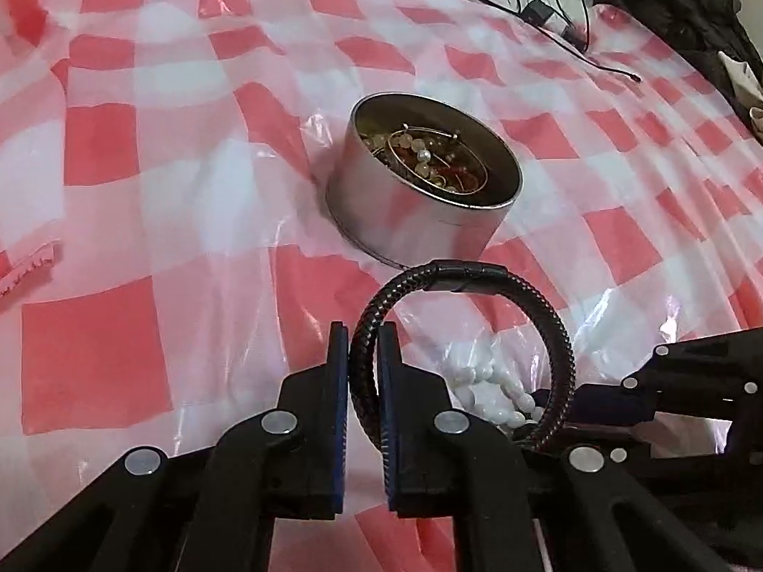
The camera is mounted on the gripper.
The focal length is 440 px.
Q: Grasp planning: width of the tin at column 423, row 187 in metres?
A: Around 0.086 meters
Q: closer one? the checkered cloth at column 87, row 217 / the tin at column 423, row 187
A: The checkered cloth
